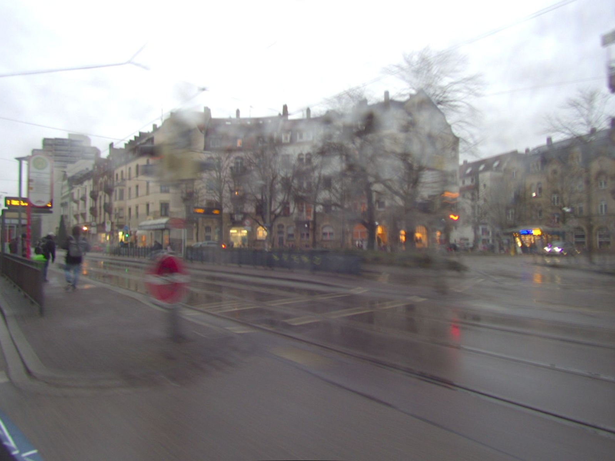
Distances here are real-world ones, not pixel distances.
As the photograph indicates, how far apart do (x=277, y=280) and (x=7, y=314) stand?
854 centimetres

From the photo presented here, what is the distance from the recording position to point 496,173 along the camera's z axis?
249ft

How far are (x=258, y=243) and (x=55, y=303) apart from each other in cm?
4855

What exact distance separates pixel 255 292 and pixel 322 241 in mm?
42479

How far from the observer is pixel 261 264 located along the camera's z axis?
60.6ft

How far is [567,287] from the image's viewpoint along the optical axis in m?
23.8

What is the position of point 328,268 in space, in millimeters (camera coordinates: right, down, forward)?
(821, 1437, 15012)

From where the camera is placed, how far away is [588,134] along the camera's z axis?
23884 mm

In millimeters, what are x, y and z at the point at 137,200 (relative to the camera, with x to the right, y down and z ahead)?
(-28555, -4894, 63769)

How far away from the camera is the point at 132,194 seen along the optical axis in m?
64.9

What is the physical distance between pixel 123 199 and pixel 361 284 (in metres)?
64.6

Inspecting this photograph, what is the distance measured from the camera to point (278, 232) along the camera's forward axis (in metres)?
57.1

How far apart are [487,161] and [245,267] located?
42.5ft

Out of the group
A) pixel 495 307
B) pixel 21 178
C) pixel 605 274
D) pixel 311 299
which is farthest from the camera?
pixel 605 274

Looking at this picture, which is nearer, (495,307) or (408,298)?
(495,307)

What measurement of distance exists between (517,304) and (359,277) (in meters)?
5.38

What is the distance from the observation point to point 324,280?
14.4 metres

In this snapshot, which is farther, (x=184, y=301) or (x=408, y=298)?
(x=184, y=301)

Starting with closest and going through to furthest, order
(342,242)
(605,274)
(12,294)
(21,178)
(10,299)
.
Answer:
(10,299)
(12,294)
(21,178)
(605,274)
(342,242)

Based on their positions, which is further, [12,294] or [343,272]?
[343,272]

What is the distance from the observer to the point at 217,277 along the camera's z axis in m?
18.0

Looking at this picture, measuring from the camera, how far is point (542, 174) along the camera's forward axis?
208 feet

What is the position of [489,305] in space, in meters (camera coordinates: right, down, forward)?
(4.32, 1.73, 9.17)
